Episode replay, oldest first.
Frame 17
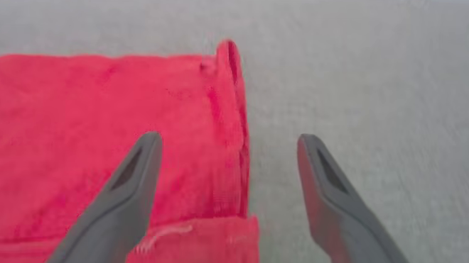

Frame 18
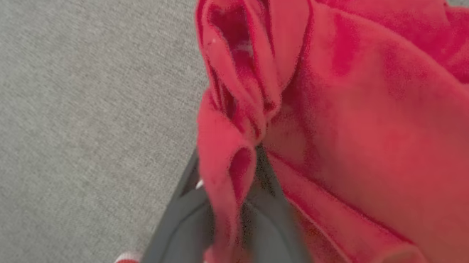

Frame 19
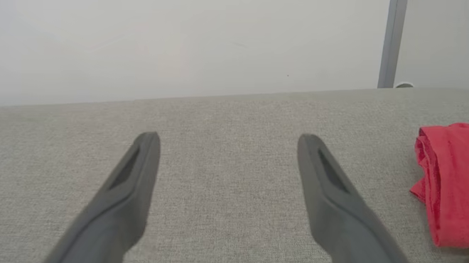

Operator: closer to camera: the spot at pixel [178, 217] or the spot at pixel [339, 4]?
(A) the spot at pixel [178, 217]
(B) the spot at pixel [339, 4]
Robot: (A) the spot at pixel [178, 217]
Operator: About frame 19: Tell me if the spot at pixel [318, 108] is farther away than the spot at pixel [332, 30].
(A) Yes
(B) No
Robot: (B) No
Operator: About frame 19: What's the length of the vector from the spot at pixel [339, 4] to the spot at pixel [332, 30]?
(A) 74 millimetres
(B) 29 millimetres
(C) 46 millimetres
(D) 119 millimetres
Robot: (C) 46 millimetres
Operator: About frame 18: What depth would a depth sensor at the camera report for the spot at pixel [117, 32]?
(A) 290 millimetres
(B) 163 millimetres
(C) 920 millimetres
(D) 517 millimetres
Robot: (B) 163 millimetres
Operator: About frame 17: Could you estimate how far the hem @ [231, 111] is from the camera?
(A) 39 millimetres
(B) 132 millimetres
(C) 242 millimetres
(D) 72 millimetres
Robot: (C) 242 millimetres
